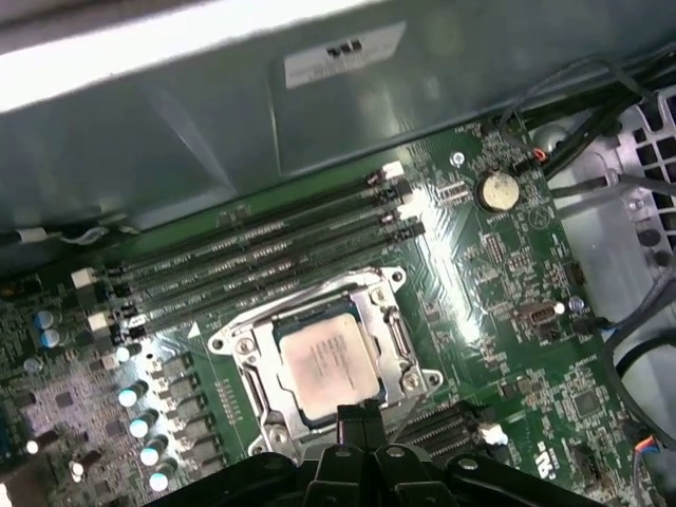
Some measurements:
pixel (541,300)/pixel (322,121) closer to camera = pixel (322,121)
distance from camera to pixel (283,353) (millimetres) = 198
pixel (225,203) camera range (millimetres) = 206
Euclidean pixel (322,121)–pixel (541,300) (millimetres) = 154
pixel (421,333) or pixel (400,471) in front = pixel (400,471)
